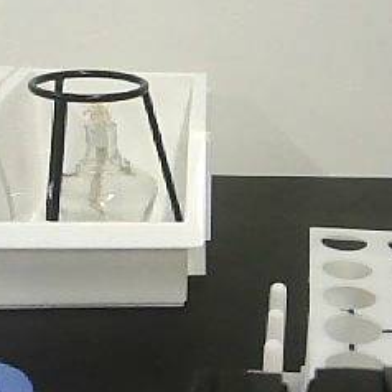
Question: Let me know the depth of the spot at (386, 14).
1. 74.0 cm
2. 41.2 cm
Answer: 1. 74.0 cm

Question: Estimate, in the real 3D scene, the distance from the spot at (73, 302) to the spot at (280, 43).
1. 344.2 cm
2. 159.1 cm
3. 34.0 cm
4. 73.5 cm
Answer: 3. 34.0 cm

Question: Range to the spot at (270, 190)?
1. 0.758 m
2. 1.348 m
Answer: 1. 0.758 m

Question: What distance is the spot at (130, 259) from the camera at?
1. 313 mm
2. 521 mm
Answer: 2. 521 mm

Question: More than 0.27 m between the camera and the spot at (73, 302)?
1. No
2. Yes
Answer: 2. Yes

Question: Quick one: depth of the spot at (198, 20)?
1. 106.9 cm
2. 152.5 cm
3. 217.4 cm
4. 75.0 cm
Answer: 4. 75.0 cm

